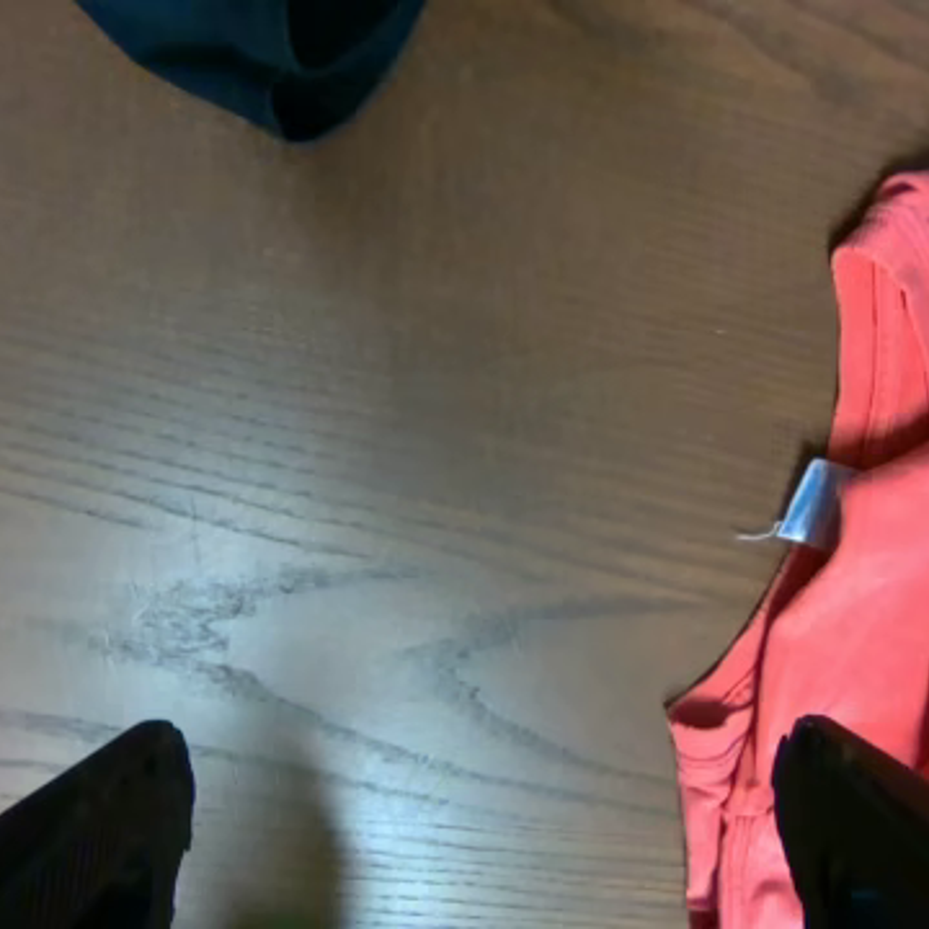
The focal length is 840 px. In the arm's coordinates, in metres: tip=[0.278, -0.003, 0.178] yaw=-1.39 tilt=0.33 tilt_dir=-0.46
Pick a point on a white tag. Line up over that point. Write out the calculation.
White tag: pixel (809, 527)
Spot straight below the gripper: (367, 459)
Gap right in the image ≈ 0.160 m
Gap up in the image ≈ -0.029 m
Image right, in the arm's axes = (cos(yaw), sin(yaw)) = (cos(-1.39), sin(-1.39)) = (0.180, -0.984)
Image up, in the arm's axes = (-sin(yaw), cos(yaw)) = (0.984, 0.180)
Move = gap right · image right + gap up · image up = 0.160 · (0.180, -0.984) + (-0.029) · (0.984, 0.180) = (0.000, -0.163) m
Goal = tip + move = (0.278, -0.003) + (0.000, -0.163) = (0.278, -0.166) m
Distance to move = √(0.000² + (-0.163)²) = 0.163 m
Already lined up (within 0.02 m)? 0.163 ≥ 0.02, so no
